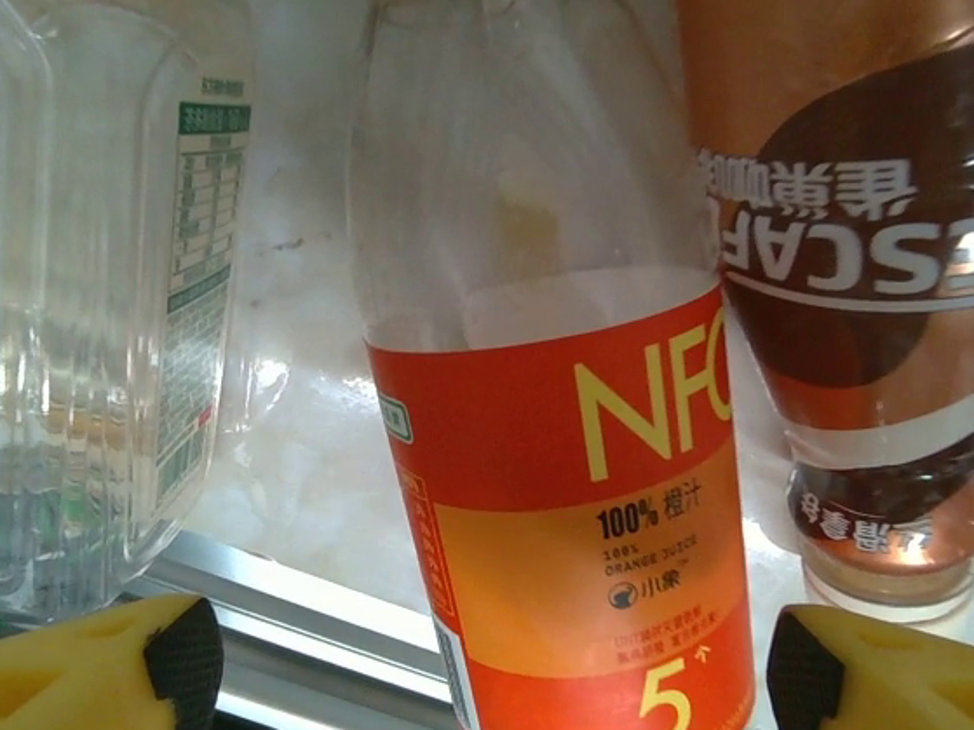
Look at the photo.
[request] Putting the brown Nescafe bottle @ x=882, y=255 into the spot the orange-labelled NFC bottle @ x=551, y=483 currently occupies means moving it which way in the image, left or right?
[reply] Left
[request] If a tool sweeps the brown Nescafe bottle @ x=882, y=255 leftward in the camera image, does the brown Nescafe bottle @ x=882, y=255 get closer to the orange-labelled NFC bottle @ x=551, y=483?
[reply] Yes
